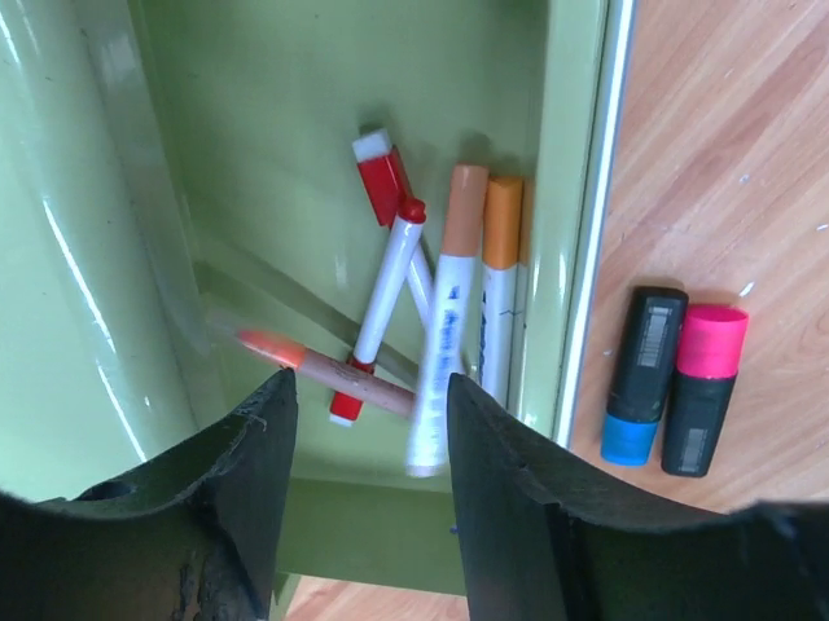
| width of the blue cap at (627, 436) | 1.0 inches. |
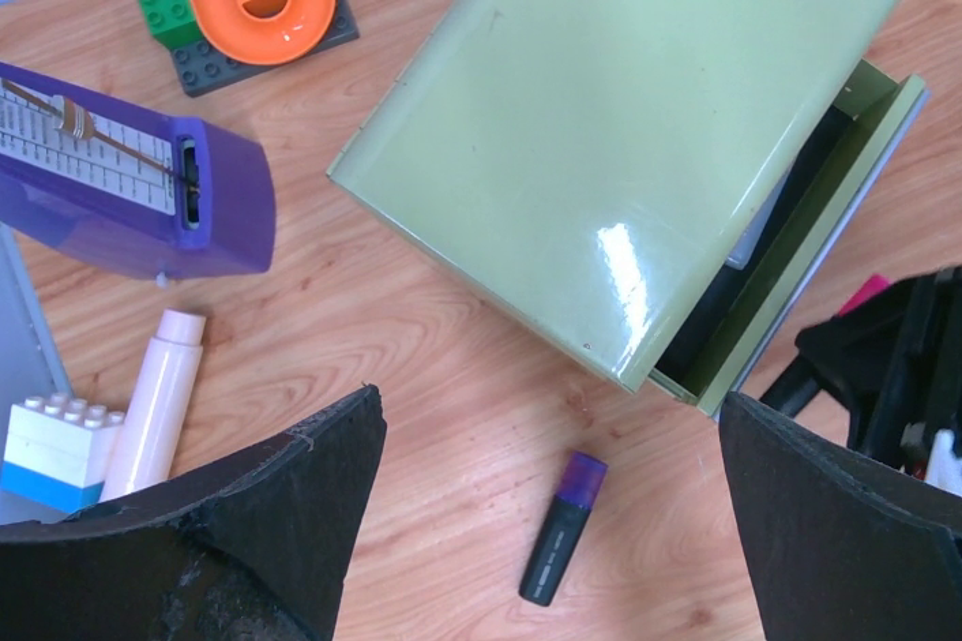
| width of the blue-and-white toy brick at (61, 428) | 2.7 inches. |
